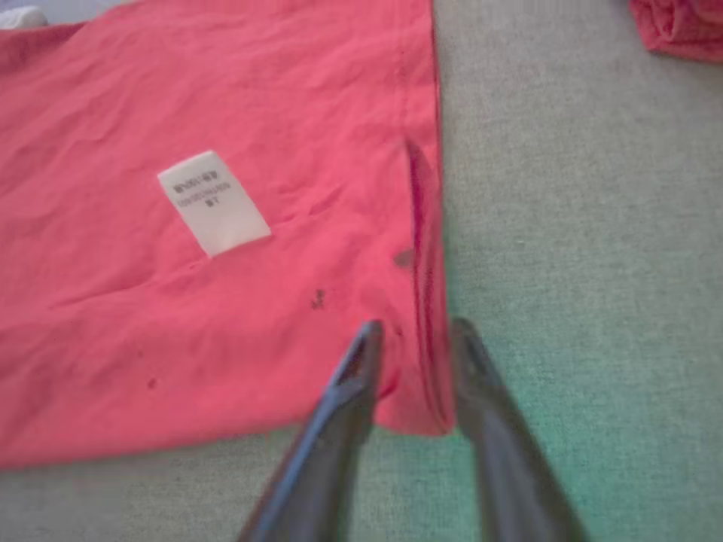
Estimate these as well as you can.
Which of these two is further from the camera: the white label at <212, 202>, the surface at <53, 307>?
The surface at <53, 307> is farther.
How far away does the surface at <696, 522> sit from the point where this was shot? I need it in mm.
Estimated at 89 millimetres.
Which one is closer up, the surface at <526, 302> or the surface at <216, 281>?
The surface at <526, 302> is nearer the lens.
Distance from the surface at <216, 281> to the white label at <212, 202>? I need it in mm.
Approximately 30 millimetres.
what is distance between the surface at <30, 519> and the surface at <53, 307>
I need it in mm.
My estimate is 89 millimetres.
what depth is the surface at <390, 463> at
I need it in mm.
120 millimetres, roughly.
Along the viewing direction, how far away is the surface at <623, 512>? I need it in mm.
I'd estimate 96 millimetres.
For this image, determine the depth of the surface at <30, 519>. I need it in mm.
The camera is 156 millimetres from the surface at <30, 519>.
